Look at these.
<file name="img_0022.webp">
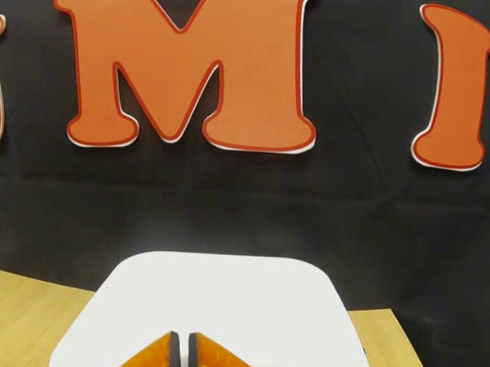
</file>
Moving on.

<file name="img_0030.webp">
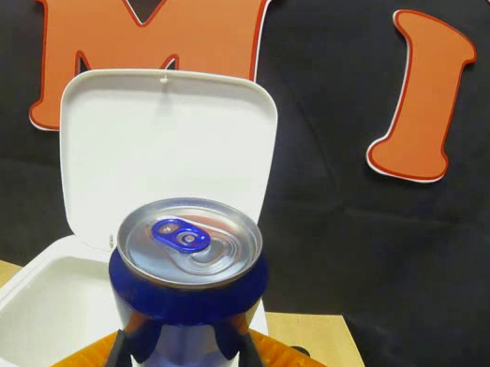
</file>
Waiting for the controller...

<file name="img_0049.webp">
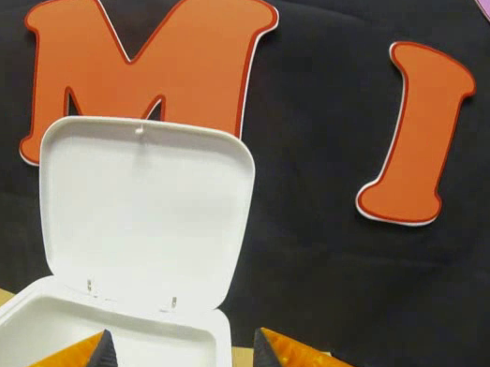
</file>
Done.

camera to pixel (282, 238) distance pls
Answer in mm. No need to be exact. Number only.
414
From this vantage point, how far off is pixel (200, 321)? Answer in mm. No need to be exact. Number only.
254
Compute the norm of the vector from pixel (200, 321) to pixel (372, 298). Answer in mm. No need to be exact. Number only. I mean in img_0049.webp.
350
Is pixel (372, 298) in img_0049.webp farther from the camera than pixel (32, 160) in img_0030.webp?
yes
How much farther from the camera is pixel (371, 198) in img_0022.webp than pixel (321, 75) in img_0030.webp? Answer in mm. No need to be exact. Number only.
62
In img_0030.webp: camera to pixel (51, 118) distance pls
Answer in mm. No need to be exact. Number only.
354
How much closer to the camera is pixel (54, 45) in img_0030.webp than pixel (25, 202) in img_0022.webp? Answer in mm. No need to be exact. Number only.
151
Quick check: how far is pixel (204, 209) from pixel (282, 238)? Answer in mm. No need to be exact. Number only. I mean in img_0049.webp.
203
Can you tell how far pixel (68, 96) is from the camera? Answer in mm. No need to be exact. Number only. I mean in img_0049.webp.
326
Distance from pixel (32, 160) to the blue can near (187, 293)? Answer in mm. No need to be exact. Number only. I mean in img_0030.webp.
454
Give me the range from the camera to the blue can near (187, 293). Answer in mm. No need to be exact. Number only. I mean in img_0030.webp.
80
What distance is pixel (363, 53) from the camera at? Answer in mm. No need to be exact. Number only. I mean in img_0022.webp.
331
